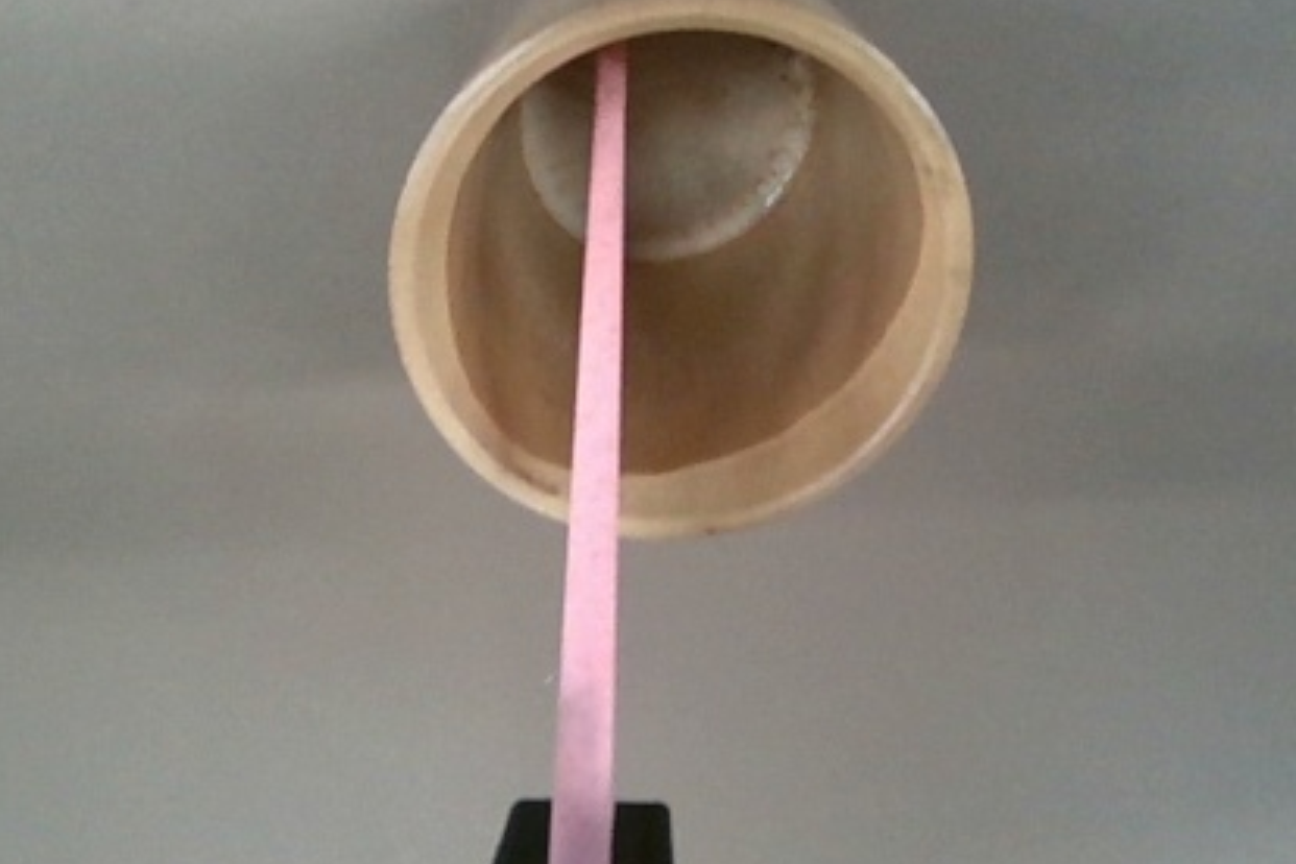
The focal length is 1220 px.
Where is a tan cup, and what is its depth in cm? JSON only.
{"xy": [799, 198], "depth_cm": 27.1}
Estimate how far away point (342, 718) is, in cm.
36.3
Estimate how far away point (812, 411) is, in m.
0.20
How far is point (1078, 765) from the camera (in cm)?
37.7
